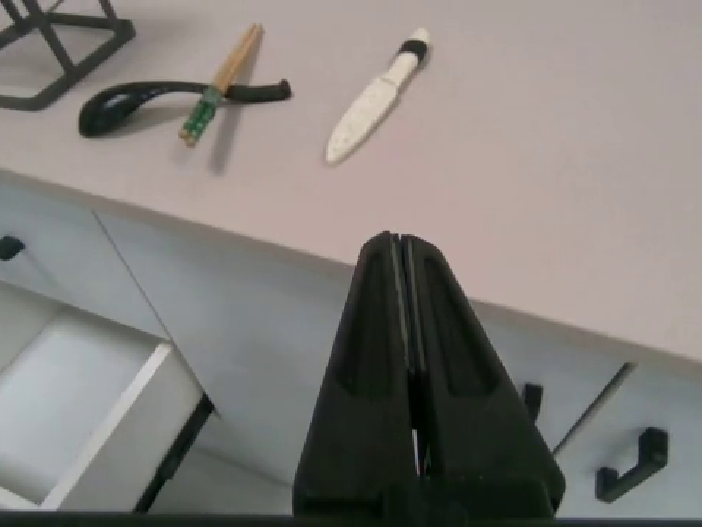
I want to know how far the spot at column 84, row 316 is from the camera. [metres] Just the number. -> 0.744
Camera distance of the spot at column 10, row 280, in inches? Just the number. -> 22.7
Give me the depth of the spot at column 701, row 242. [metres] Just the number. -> 0.297
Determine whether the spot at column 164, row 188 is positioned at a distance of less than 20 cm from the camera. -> nope
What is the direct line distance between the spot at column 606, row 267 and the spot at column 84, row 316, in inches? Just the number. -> 28.8
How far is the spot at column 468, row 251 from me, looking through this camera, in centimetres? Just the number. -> 29.6
